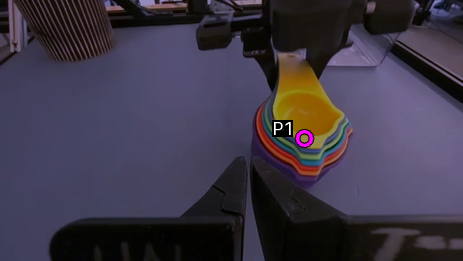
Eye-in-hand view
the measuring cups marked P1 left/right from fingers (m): 0.045 right
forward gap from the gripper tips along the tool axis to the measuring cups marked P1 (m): 0.074
